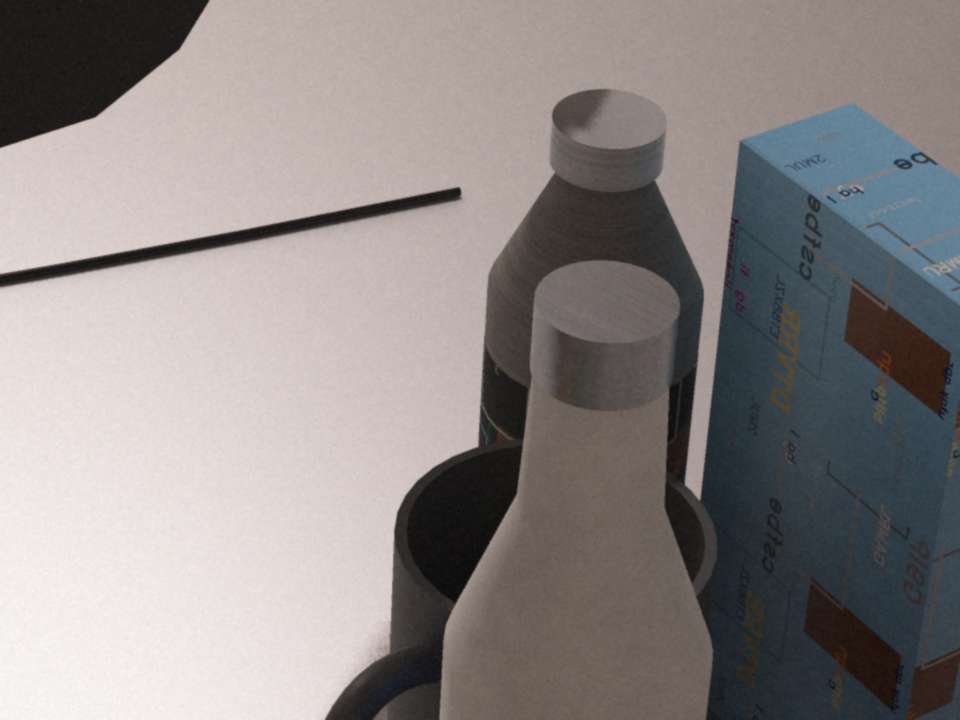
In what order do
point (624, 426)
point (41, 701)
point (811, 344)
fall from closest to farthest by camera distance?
point (624, 426) → point (811, 344) → point (41, 701)

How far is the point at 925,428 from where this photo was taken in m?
0.76

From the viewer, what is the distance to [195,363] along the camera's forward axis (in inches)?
39.74

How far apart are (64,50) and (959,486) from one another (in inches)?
9.83

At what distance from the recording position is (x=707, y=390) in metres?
1.01

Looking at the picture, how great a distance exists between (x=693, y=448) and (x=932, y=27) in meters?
0.30

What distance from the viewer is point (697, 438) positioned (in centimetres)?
98.9

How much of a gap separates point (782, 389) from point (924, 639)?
74 millimetres

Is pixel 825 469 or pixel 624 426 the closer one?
pixel 624 426

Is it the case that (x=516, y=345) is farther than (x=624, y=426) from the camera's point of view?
Yes

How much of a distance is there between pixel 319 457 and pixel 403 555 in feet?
0.70

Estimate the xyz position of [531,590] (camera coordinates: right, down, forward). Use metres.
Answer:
(0.011, 0.049, 0.664)

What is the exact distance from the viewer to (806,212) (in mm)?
773

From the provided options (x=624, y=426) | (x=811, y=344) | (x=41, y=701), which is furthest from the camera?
(x=41, y=701)

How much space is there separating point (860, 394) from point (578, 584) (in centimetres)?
14.3

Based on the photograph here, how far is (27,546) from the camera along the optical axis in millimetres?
930

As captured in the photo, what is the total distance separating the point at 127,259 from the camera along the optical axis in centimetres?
105.4

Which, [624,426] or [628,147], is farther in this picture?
[628,147]

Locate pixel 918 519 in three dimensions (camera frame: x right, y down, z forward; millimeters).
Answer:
(109, 39, 771)

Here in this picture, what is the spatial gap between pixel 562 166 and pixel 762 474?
0.322ft

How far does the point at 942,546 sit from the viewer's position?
0.77 m

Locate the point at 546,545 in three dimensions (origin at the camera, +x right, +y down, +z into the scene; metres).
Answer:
(0.014, 0.039, 0.661)

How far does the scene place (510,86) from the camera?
45.73 inches
